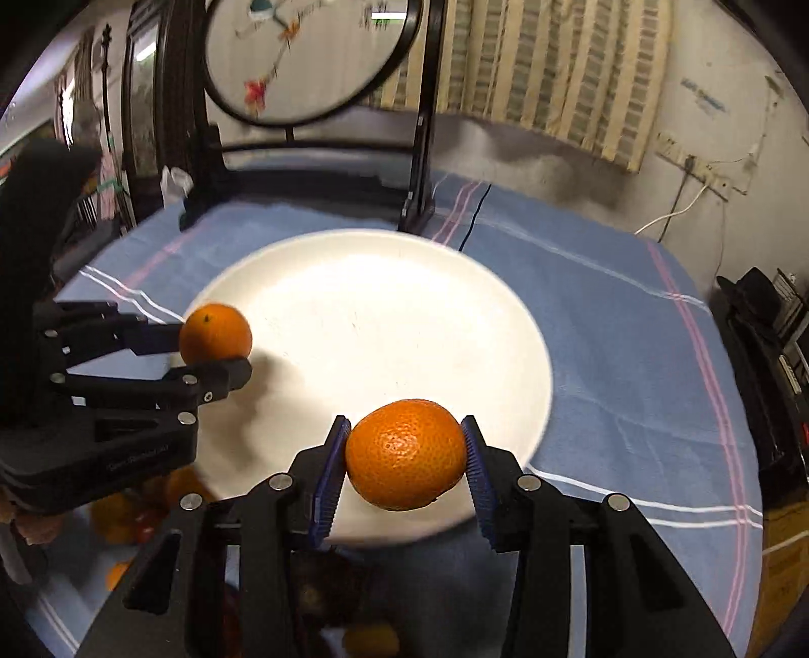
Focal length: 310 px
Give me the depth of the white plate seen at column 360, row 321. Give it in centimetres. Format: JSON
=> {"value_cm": 23.7}
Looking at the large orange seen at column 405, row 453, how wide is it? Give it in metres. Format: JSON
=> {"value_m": 0.041}
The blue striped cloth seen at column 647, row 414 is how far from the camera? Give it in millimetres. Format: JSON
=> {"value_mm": 195}
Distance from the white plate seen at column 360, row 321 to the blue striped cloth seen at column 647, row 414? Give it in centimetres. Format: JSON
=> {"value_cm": 24.9}
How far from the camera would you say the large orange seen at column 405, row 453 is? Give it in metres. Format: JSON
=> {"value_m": 0.091}
